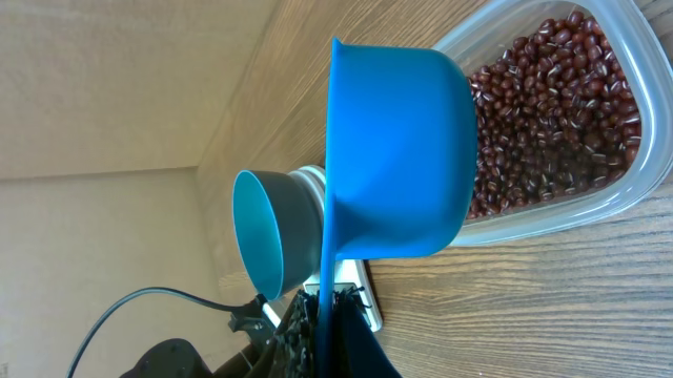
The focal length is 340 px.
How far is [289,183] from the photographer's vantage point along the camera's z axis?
15.87 inches

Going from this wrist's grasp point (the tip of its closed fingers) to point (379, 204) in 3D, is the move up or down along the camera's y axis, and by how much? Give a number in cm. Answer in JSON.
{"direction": "up", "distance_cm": 3.0}

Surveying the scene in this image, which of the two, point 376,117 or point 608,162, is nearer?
point 376,117

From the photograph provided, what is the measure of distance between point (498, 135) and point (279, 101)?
402 millimetres

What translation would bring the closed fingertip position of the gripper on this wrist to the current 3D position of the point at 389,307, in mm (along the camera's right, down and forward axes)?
(64, 100, 289)

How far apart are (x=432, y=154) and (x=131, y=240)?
3.360ft

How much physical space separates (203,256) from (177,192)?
0.696ft

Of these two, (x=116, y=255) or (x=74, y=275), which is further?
(x=116, y=255)

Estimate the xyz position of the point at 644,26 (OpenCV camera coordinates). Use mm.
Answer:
(122, -63, 134)

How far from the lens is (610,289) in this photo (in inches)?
8.01

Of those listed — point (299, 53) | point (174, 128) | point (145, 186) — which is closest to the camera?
point (299, 53)

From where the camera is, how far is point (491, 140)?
0.220m

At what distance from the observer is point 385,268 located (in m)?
0.381

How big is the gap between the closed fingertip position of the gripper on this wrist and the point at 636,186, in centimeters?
12.8

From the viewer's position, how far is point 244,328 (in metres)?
0.335

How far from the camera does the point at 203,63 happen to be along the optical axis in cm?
60.6

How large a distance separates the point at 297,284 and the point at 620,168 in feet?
1.052

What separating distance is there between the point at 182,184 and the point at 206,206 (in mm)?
100

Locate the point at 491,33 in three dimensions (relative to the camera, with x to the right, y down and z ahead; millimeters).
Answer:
(85, -83, 182)

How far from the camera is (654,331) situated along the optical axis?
0.189m

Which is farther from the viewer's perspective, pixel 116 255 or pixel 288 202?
pixel 116 255

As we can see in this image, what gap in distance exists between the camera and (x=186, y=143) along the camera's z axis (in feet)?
2.902

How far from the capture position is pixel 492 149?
8.67 inches

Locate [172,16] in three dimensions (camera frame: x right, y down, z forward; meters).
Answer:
(-0.232, -0.248, 0.489)

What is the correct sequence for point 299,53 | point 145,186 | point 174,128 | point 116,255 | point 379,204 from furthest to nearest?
point 145,186, point 116,255, point 174,128, point 299,53, point 379,204

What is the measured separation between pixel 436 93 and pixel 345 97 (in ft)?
0.085

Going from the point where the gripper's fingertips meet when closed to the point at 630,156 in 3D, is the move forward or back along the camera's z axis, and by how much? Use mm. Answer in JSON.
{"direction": "forward", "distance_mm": 55}
